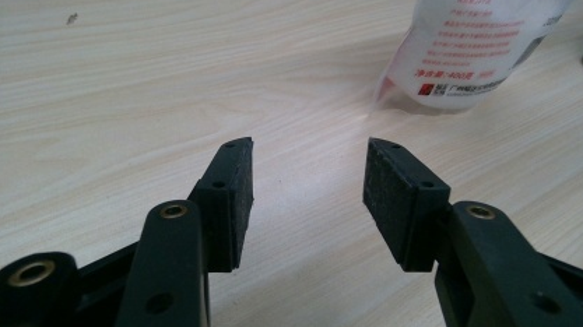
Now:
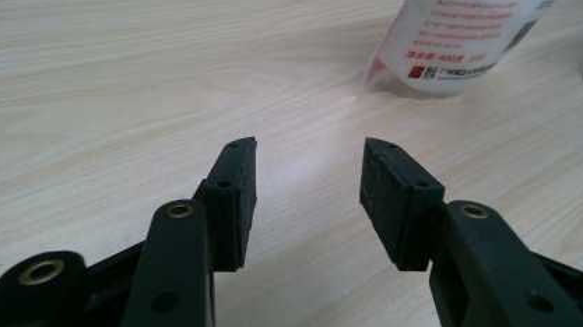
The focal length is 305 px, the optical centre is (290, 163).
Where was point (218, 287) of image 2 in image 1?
[237, 306]
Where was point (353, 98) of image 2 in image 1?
[364, 116]
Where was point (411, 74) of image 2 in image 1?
[421, 92]
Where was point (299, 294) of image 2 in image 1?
[317, 313]
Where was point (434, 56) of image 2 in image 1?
[443, 74]
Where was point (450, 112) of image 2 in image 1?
[462, 127]
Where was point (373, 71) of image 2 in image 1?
[384, 89]
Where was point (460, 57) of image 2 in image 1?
[470, 74]
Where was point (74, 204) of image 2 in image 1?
[98, 226]
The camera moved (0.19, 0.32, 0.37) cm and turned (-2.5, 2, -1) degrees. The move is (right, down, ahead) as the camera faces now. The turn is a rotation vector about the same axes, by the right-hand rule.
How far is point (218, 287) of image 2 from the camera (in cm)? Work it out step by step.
Same point in image 1: (237, 306)
Lens distortion: small
With the camera's turn undone = (237, 306) rotated by (2.5, -2, 1) degrees = (225, 290)
Disparity in x = 225 - 218 = 7 px, too small to triangulate
Estimated depth ≈ 12.7 cm
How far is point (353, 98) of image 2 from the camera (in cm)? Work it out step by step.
Same point in image 1: (364, 116)
Lens distortion: small
With the camera's turn undone = (364, 116) rotated by (2.5, -2, 1) degrees = (354, 104)
Disparity in y = 104 - 98 = 6 px, too small to triangulate
Estimated depth ≈ 20.4 cm
